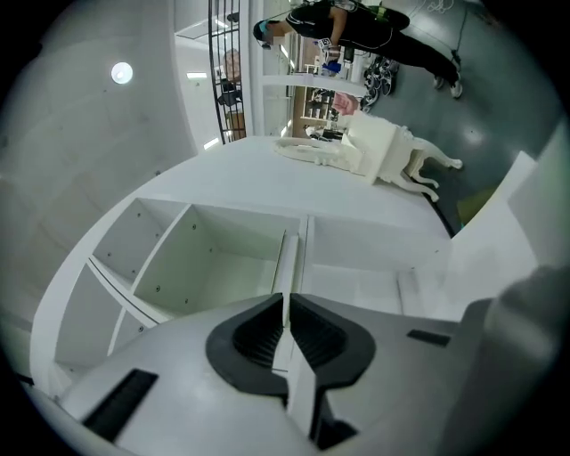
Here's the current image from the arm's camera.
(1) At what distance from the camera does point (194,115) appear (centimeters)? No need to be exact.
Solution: 316
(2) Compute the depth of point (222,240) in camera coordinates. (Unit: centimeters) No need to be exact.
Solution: 43
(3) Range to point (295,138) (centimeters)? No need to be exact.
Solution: 146
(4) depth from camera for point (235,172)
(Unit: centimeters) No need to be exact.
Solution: 91
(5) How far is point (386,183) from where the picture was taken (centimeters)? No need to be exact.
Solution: 93
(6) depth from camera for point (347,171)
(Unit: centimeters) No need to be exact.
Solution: 100
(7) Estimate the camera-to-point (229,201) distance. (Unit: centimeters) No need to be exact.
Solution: 32
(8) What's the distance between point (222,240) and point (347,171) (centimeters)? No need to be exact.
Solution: 106
